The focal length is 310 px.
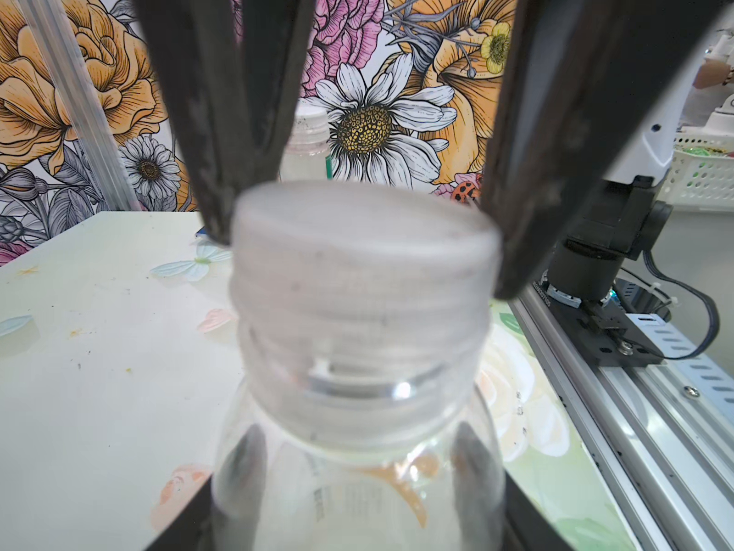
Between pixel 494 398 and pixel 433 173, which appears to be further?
pixel 433 173

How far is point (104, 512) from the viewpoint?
204mm

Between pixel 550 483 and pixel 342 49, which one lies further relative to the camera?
pixel 342 49

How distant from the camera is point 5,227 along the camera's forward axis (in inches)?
17.98

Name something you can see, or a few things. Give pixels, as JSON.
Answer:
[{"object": "clear bottle", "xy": [356, 476]}, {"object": "white cap", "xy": [365, 228]}]

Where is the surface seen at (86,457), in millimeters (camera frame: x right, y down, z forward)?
(-210, 127, 231)

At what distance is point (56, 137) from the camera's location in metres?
0.525

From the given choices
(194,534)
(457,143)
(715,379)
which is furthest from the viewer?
(457,143)

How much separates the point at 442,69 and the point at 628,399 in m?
0.508

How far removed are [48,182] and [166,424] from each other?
0.535 m

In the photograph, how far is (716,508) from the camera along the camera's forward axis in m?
0.210

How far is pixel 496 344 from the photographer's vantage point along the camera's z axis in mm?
321

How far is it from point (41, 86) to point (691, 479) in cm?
92.3

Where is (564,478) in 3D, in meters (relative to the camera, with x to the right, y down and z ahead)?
(0.138, 0.132, 0.221)

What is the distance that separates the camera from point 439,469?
7.1 cm

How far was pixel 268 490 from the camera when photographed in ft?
0.229

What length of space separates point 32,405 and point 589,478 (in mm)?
447

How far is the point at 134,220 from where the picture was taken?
1.854 ft
